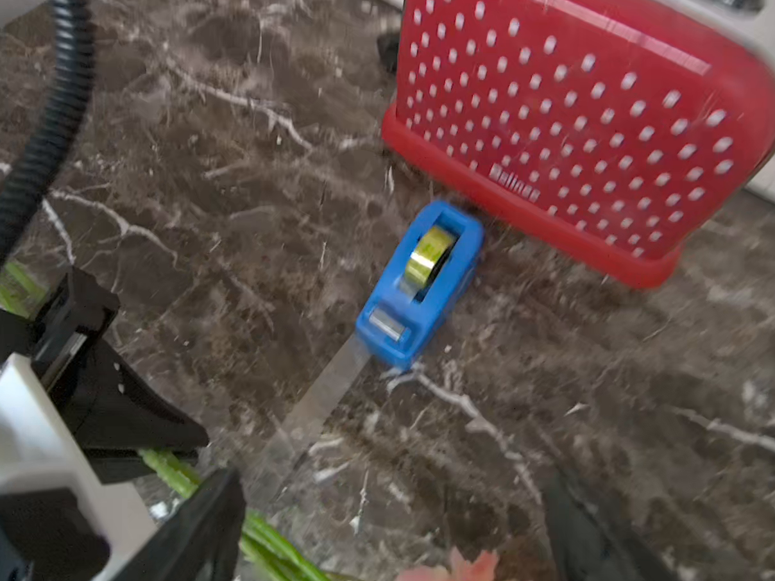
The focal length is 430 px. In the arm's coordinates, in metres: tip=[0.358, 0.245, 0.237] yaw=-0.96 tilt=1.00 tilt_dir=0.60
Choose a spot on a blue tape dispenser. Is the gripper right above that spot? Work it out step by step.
Blue tape dispenser: pixel (430, 269)
Going straight down, the gripper lands at: (388, 510)
Offset right in the image ~ 0.027 m
Offset up in the image ~ 0.138 m
Image right, in the arm's axes = (cos(yaw), sin(yaw)) = (cos(-0.96), sin(-0.96)) = (0.574, -0.819)
Image up, in the arm's axes = (-sin(yaw), cos(yaw)) = (0.819, 0.574)
Move = offset right * image right + offset up * image up = 0.027 * (0.574, -0.819) + 0.138 * (0.819, 0.574) = (0.129, 0.057) m
New position = tip + move = (0.358, 0.245) + (0.129, 0.057) = (0.487, 0.302) m
Length of the move = sqrt(0.129**2 + 0.057**2) = 0.141 m
Lined up (within 0.02 m)? 0.141 >= 0.02, so no
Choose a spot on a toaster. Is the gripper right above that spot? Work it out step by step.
Toaster: pixel (606, 74)
Going straight down, the gripper lands at: (388, 510)
Offset right in the image ~ 0.121 m
Offset up in the image ~ 0.201 m
Image right, in the arm's axes = (cos(yaw), sin(yaw)) = (cos(-0.96), sin(-0.96)) = (0.574, -0.819)
Image up, in the arm's axes = (-sin(yaw), cos(yaw)) = (0.819, 0.574)
Move = offset right * image right + offset up * image up = 0.121 * (0.574, -0.819) + 0.201 * (0.819, 0.574) = (0.234, 0.016) m
New position = tip + move = (0.358, 0.245) + (0.234, 0.016) = (0.592, 0.261) m
Length of the move = sqrt(0.234**2 + 0.016**2) = 0.235 m
Lined up (within 0.02 m)? 0.235 >= 0.02, so no
